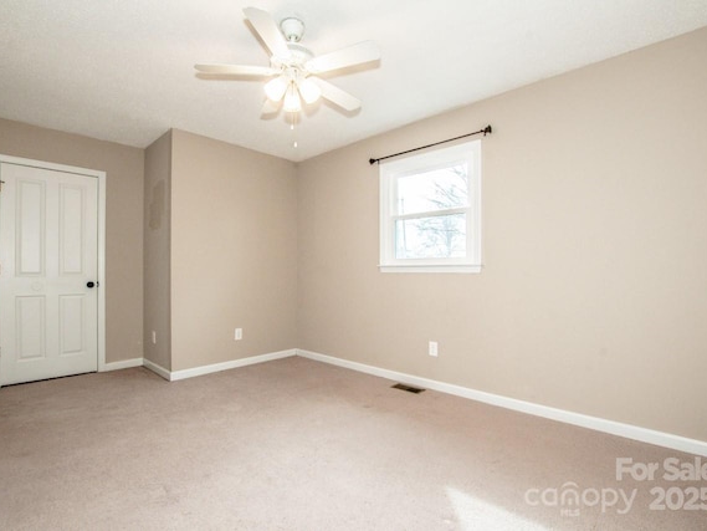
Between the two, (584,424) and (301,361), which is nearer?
(584,424)

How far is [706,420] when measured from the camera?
83.1 inches

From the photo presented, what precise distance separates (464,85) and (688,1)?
1.26 m

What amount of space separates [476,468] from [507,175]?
2.11 meters

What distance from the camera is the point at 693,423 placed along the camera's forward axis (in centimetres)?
215

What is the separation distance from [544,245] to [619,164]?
68cm

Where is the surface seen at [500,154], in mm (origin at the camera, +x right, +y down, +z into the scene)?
(1180, -892, 2915)

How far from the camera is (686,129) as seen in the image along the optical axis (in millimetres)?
2187

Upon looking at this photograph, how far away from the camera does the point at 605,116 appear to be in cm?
245

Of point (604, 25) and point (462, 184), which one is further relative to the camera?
point (462, 184)

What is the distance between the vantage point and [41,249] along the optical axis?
3553mm

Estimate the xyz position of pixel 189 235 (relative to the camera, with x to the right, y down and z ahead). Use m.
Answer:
(-1.71, -0.31, 3.70)

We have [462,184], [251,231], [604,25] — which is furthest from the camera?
[251,231]

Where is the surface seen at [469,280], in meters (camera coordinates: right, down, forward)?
(0.99, 0.13, 3.09)

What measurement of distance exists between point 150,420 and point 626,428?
3240 millimetres

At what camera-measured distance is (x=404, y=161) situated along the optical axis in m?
3.55

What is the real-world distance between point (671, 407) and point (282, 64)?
3080 millimetres

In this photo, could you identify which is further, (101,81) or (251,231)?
(251,231)

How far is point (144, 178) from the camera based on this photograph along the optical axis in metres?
4.17

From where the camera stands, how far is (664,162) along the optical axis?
2.25 metres

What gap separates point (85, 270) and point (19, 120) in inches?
60.7

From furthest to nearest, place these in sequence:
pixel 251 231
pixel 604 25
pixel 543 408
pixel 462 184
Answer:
pixel 251 231, pixel 462 184, pixel 543 408, pixel 604 25

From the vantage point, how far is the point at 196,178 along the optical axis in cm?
376
